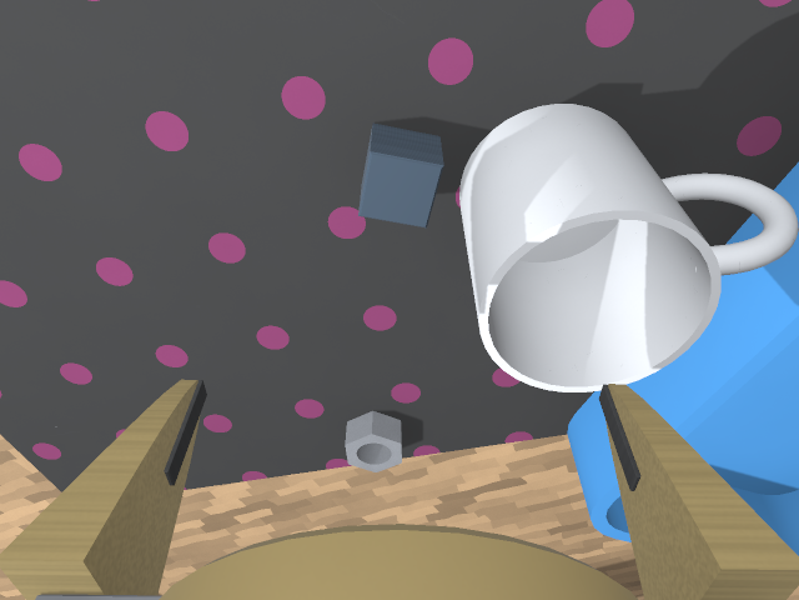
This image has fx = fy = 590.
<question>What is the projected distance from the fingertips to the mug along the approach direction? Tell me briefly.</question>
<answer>About 103 millimeters.</answer>
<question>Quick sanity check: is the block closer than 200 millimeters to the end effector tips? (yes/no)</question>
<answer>yes</answer>
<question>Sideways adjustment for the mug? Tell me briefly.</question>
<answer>About 84 millimeters to the right, I think.</answer>
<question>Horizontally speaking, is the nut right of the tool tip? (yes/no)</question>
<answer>no</answer>
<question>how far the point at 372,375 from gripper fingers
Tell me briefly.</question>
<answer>My estimate: 175 millimeters.</answer>
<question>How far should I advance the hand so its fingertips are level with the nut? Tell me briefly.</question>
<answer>The nut is 109 millimeters ahead.</answer>
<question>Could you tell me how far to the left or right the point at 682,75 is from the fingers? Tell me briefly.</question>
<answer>Best guess: 105 millimeters to the right.</answer>
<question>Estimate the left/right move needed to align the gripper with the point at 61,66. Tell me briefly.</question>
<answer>I'd say 129 millimeters to the left.</answer>
